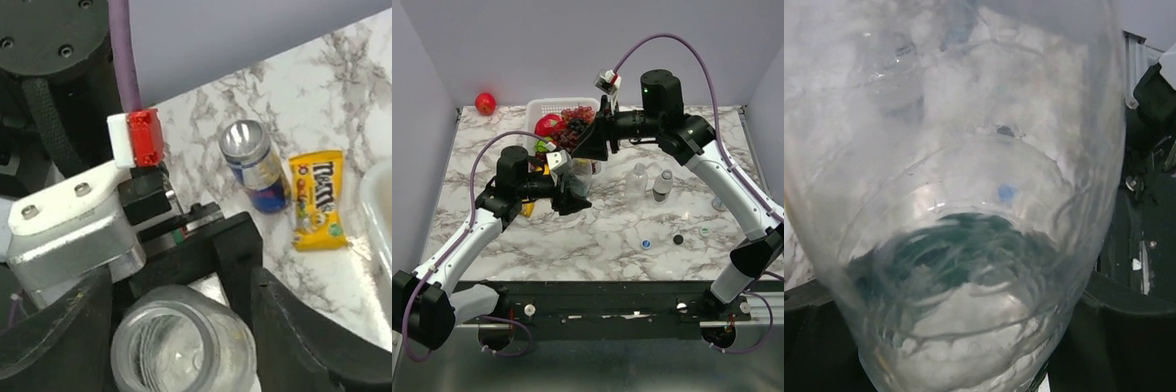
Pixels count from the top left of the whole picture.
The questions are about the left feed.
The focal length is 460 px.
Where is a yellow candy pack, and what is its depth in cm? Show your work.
Position in the image: (317, 198)
Edges: (294, 201), (339, 198)
Span in the image = √((339 − 294)² + (201 − 198)²) = 45 px
Actual span ≈ 5.3 cm
Depth = focal length × actual span / span in the image = 460 × 5.3 / 45 = 54.2 cm
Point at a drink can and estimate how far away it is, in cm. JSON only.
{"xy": [253, 163], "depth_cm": 47.2}
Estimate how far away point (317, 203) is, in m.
0.533
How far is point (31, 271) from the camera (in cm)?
15.3
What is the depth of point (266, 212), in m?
0.573
